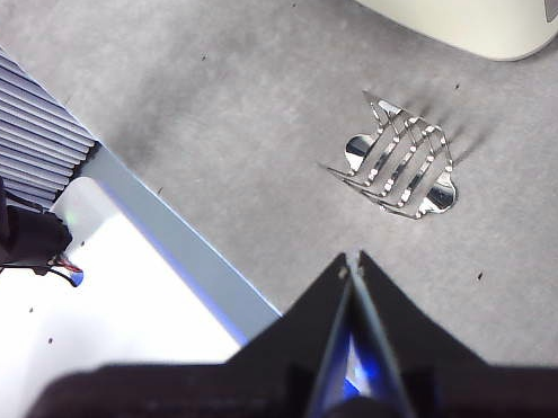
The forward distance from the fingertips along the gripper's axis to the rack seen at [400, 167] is 31.0 centimetres.
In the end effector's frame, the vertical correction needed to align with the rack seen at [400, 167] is 8.9 centimetres down.
